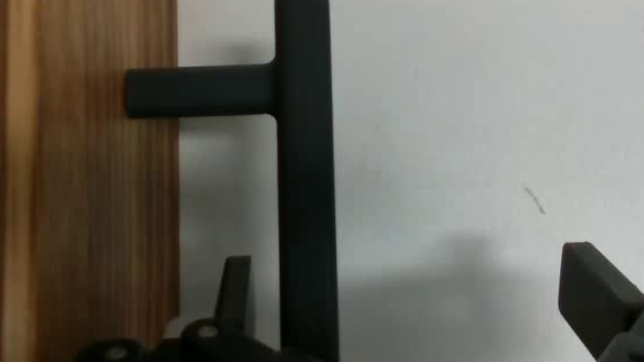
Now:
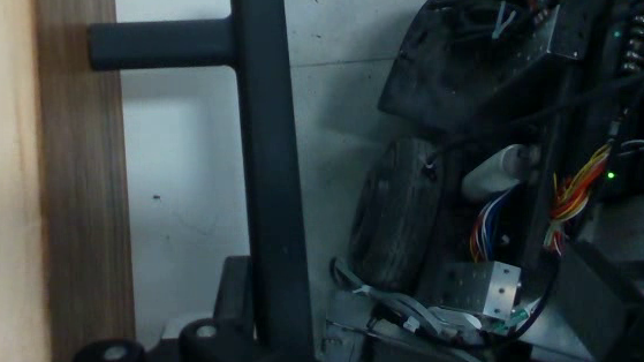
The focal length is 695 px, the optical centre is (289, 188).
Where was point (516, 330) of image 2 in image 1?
out of view
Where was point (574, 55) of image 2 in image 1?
out of view
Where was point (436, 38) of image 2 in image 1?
out of view
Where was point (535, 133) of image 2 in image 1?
out of view
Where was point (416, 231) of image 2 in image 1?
out of view
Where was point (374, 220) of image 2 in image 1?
out of view
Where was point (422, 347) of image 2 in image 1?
out of view
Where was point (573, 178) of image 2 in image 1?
out of view
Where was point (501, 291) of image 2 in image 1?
out of view
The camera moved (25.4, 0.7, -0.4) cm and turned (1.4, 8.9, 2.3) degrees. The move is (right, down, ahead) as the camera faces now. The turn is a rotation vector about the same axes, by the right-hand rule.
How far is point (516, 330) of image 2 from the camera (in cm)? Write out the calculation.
Same point in image 1: out of view, so can't triangulate
Depth ≈ 55.9 cm
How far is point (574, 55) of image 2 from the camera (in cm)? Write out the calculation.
Same point in image 1: out of view, so can't triangulate
Depth ≈ 53.5 cm
